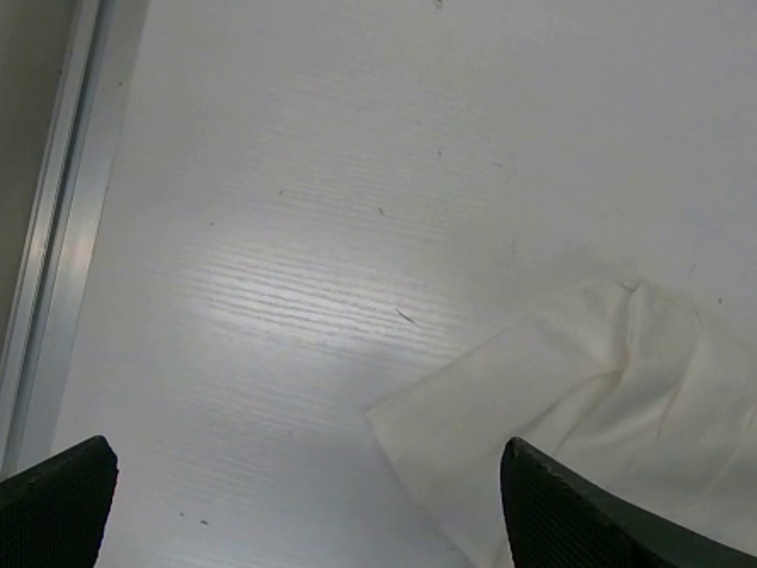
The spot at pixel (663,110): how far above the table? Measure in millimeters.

0 millimeters

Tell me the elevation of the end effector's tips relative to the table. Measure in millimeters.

210 millimeters

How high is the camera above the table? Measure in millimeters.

359 millimeters

